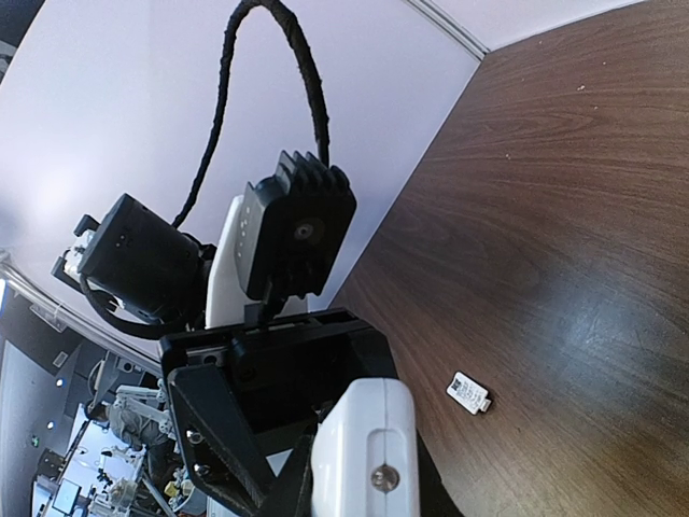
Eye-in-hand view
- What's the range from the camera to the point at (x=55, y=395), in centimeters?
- Approximately 338.9 centimeters.
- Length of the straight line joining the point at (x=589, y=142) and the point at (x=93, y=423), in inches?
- Approximately 188.0 inches.
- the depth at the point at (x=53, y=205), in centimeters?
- Approximately 61.0 centimeters.
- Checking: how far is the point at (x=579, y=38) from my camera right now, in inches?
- Approximately 16.1 inches.
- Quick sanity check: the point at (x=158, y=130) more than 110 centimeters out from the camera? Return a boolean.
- False
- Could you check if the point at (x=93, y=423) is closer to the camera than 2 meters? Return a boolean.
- False
